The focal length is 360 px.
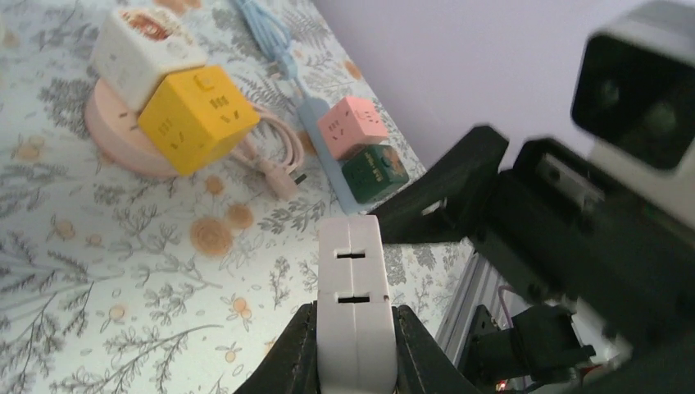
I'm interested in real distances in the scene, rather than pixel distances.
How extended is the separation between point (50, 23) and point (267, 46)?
25.6 cm

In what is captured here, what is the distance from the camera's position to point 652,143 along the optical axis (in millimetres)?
116

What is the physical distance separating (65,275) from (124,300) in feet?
0.128

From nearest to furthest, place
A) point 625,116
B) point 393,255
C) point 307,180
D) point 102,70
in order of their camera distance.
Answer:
point 625,116, point 102,70, point 307,180, point 393,255

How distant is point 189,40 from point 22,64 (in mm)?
127

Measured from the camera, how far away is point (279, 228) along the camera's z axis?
0.380 meters

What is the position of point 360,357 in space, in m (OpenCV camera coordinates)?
(0.002, 0.032, 0.071)

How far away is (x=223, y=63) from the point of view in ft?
1.455

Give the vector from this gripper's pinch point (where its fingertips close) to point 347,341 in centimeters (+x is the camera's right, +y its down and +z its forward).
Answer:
(-0.2, -0.5, -2.3)

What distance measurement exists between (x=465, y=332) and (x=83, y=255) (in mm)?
498

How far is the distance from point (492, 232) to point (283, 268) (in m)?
0.231

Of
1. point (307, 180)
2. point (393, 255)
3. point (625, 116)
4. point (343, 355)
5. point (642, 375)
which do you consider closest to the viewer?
point (343, 355)

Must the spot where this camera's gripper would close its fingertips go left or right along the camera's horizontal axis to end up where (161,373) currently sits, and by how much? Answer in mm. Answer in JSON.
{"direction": "left", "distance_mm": 131}

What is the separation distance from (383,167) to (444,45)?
400 millimetres

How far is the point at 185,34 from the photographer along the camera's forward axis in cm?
28.8

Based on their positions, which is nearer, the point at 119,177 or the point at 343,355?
the point at 343,355

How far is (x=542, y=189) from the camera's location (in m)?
0.169

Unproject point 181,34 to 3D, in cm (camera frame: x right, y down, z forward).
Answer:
(-13.6, -13.1, 28.5)

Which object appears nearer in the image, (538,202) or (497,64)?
(538,202)

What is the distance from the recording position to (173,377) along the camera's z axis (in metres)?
0.246

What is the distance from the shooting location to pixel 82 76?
304mm

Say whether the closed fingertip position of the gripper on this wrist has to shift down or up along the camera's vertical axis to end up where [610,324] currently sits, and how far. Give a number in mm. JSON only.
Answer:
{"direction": "down", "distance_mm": 20}

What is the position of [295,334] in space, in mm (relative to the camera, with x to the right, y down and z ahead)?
(-11, 29, 73)

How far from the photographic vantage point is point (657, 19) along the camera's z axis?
0.106m

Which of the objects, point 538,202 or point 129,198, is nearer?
point 538,202

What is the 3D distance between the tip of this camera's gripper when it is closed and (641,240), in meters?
0.108

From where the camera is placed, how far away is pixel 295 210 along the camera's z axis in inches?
16.15
